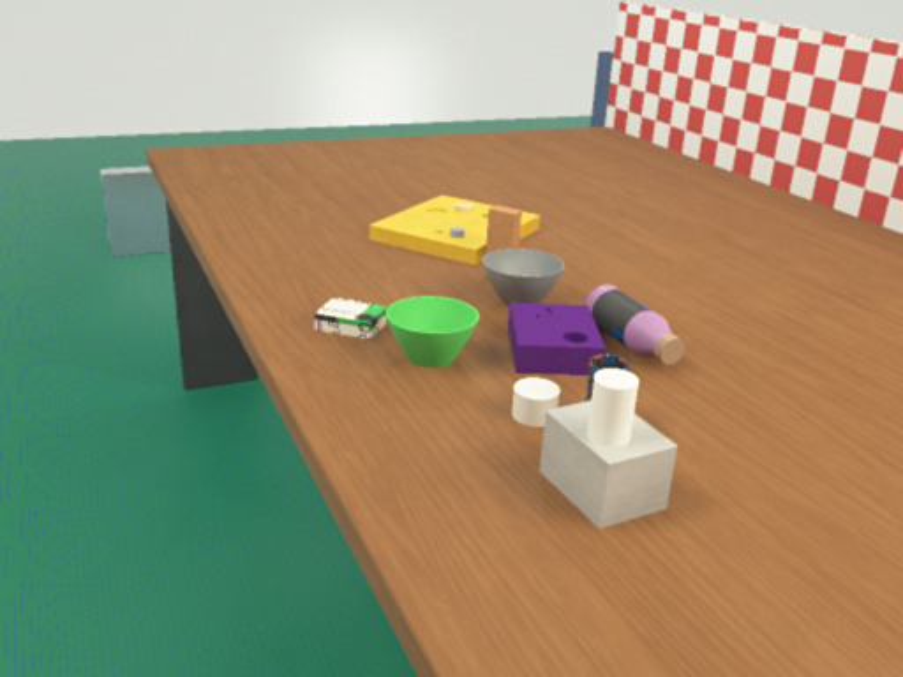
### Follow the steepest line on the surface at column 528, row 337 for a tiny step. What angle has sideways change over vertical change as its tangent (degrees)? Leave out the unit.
88

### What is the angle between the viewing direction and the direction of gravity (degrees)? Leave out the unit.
65

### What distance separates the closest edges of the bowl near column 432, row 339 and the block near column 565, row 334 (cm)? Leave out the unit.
4

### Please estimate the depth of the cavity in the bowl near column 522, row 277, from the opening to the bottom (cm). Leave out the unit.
5

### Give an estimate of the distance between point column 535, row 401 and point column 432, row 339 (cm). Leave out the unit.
13

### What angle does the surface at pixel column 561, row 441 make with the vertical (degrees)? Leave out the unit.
0

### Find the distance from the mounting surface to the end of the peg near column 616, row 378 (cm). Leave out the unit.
5

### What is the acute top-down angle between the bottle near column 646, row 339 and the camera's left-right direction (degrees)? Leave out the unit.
66

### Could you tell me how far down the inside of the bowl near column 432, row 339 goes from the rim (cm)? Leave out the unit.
5

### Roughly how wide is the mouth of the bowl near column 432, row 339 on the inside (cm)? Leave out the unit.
9

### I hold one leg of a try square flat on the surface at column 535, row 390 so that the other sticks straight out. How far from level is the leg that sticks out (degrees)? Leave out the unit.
88

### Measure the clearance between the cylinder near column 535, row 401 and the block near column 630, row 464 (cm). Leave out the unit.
6

